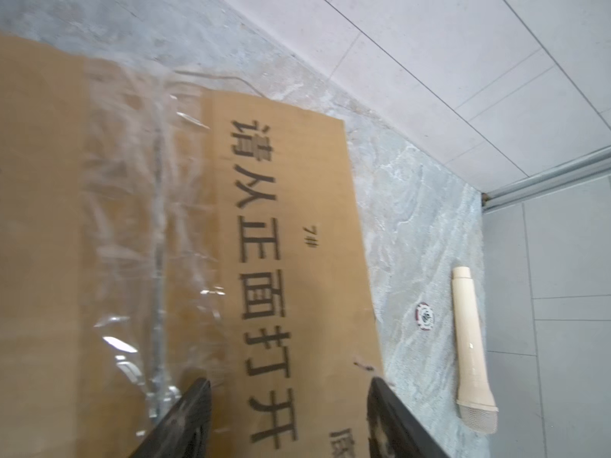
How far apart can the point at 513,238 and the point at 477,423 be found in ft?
1.239

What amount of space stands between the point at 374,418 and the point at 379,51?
0.487 metres

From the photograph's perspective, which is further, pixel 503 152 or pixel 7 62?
pixel 503 152

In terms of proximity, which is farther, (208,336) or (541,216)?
(541,216)

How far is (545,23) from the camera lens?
38.0 cm

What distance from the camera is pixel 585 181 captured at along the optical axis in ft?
1.753

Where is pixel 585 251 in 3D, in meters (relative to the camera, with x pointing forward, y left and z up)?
(0.495, -0.485, -0.038)

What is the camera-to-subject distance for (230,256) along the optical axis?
0.109m

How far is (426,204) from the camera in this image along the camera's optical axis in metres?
0.510

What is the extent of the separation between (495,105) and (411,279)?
0.313 m

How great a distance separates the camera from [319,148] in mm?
153

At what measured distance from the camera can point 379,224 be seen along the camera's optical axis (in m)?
0.432

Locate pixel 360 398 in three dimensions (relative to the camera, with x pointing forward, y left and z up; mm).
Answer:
(124, -26, -78)

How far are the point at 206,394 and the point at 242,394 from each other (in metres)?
0.026

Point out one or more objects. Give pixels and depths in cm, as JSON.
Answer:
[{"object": "smooth plastic-looking microphone", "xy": [470, 345], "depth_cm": 42.3}]

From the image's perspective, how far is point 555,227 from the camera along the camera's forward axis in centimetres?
54.6

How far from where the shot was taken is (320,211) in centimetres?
14.2

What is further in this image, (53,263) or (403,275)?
(403,275)
